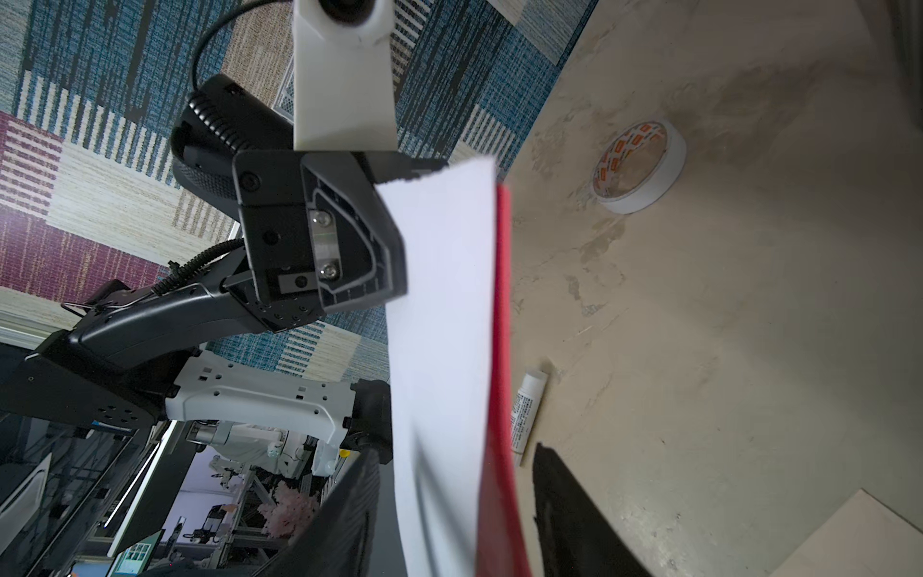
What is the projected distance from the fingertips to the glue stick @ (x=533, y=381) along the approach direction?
Still 20.2 centimeters.
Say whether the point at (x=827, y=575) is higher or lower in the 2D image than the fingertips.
In the 2D image, the point at (x=827, y=575) appears lower than the fingertips.
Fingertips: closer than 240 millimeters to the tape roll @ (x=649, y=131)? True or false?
false
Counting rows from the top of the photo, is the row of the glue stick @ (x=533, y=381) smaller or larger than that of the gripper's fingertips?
The row number is smaller for the glue stick @ (x=533, y=381).
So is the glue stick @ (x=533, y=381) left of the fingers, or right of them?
right
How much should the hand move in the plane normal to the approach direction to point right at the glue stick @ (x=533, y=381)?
The gripper should go 8.5 centimeters right and 15.3 centimeters down.
